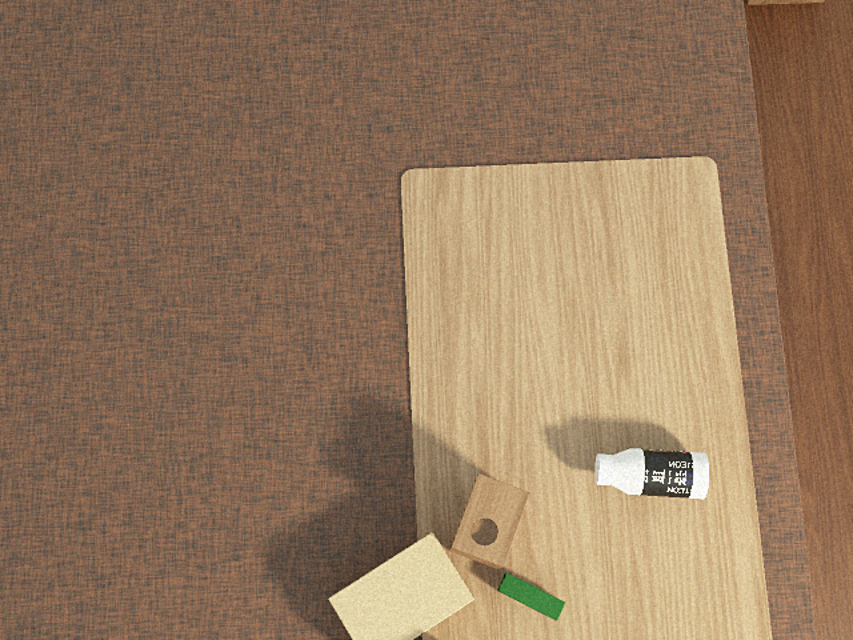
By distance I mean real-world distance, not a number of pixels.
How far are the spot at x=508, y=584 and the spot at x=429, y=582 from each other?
7.9 centimetres
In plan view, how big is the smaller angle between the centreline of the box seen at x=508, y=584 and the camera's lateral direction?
27 degrees
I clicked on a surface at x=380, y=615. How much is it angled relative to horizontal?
0 degrees
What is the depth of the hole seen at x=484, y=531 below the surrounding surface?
1.0 centimetres
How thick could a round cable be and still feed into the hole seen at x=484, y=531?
2.5 centimetres
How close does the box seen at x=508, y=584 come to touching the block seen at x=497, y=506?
0.8 centimetres
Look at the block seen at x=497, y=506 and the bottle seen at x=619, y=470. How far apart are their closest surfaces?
7.2 centimetres
